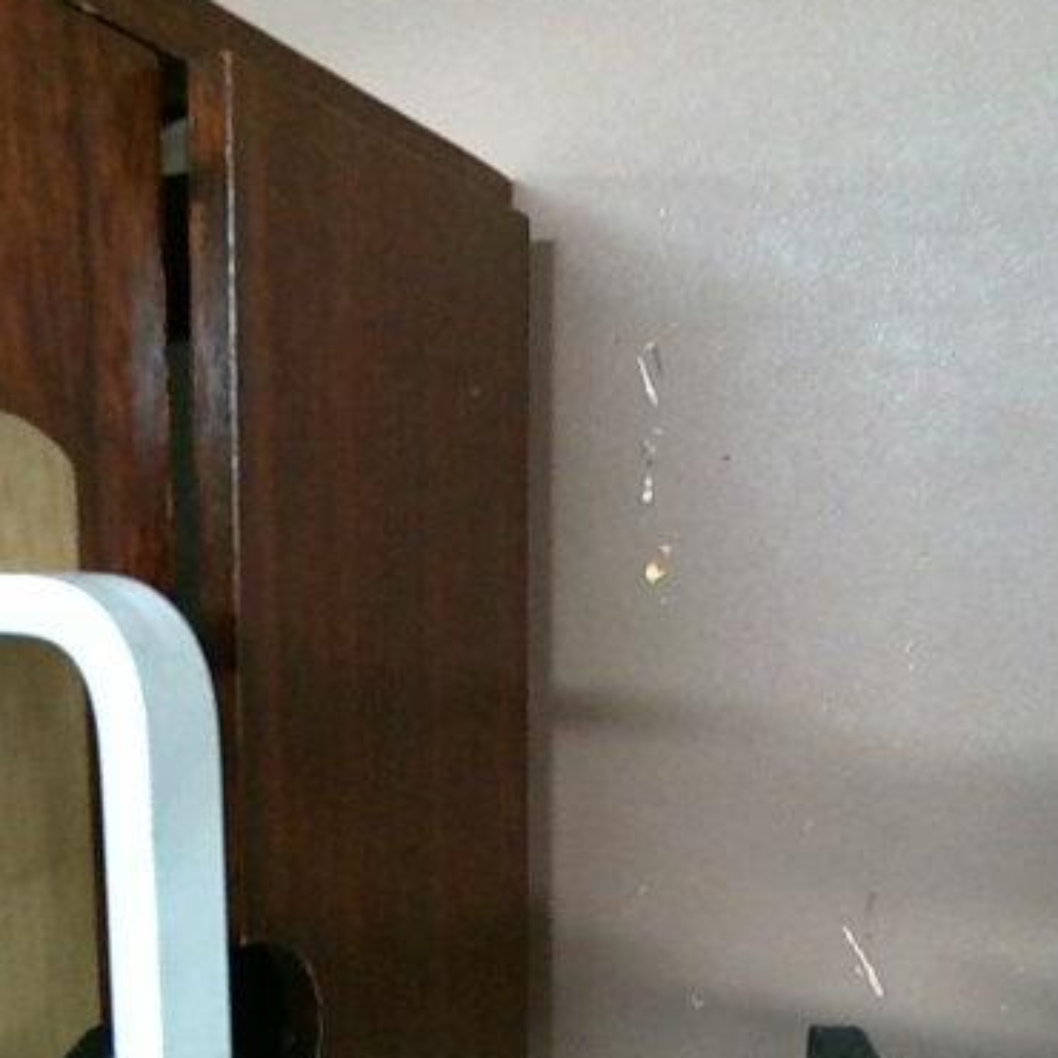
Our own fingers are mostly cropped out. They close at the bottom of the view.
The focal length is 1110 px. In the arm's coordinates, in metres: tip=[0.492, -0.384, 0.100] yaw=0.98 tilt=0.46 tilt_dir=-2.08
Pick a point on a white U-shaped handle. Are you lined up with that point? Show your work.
White U-shaped handle: at (138, 661)
Where the gripper would land: (714, 840)
Offset right in the image ~ -0.022 m
Offset up in the image ~ 0.063 m
Image right, in the arm's axes = (cos(yaw), sin(yaw)) = (cos(0.98), sin(0.98)) = (0.557, 0.830)
Image up, in the arm's axes = (-sin(yaw), cos(yaw)) = (-0.830, 0.557)
Move = offset right * image right + offset up * image up = -0.022 * (0.557, 0.830) + 0.063 * (-0.830, 0.557) = (-0.065, 0.017) m
New position = tip + move = (0.492, -0.384) + (-0.065, 0.017) = (0.427, -0.367) m
Distance to move = sqrt((-0.065)**2 + 0.017**2) = 0.067 m
Lined up (within 0.02 m)? 0.067 >= 0.02, so no
